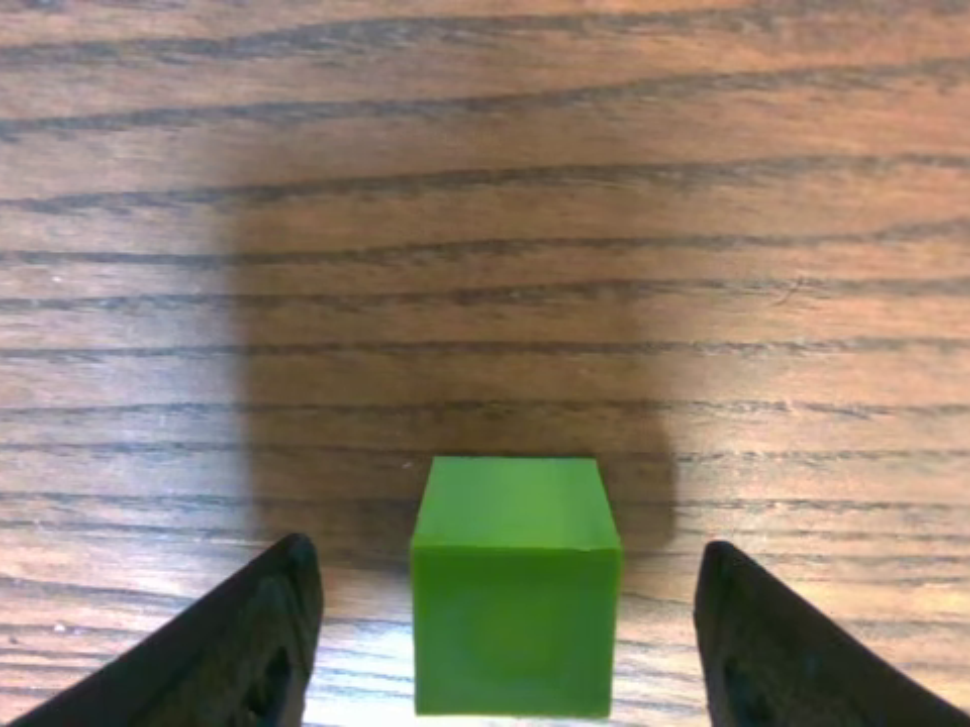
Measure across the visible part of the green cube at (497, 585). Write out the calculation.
True size ~ 2.6 cm
Edge pixels: (412, 584), (616, 588)
Apparent size = sqrt((616 - 412)**2 + (588 - 584)**2) = 204 px
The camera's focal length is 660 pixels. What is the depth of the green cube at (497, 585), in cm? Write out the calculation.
Depth = focal length * true size / apparent size = 660 * 2.6 / 204 = 8.4 cm
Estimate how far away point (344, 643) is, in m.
0.12
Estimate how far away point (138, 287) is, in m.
0.10
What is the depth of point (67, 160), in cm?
10.0
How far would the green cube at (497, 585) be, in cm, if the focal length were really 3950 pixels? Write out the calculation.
Depth = focal length * true size / apparent size = 3950 * 2.6 / 204 = 50.3 cm
